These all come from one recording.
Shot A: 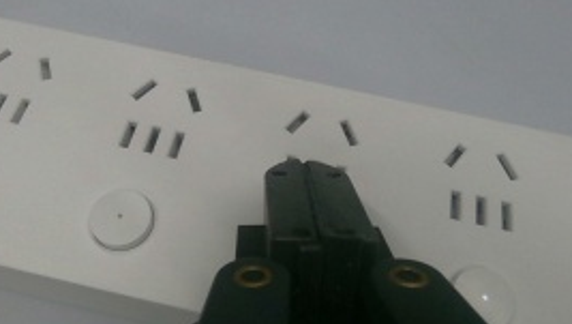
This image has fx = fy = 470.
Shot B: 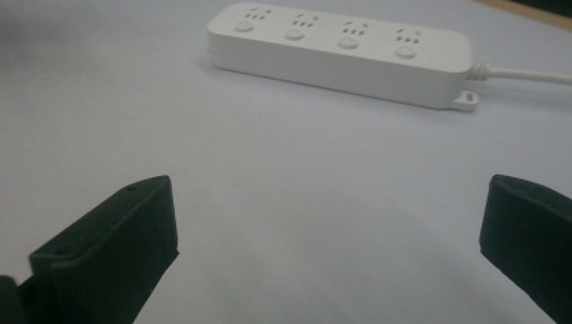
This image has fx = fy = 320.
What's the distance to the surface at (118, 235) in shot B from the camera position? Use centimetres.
roughly 6.5 cm
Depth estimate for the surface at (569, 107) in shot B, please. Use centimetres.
roughly 23.6 cm
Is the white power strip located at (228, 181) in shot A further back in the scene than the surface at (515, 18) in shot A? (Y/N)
N
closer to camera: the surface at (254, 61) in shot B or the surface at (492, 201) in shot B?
the surface at (492, 201) in shot B
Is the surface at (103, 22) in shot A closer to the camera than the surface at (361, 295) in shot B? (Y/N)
N
